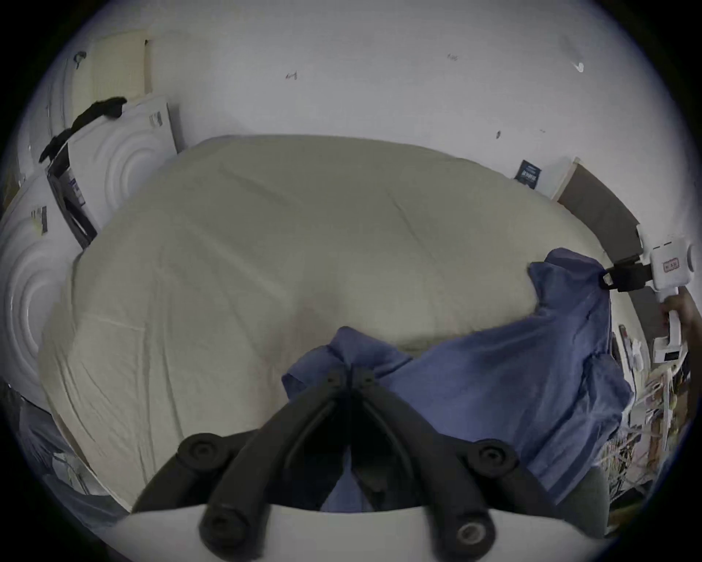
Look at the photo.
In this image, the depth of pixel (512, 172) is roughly 31.5 inches.
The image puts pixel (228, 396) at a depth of 6.3 inches.
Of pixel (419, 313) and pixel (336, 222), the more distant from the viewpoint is pixel (336, 222).
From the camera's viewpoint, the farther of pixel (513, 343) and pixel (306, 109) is pixel (306, 109).
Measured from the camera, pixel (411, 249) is 11.9 inches away.
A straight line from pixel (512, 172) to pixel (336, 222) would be 44.7 inches long.
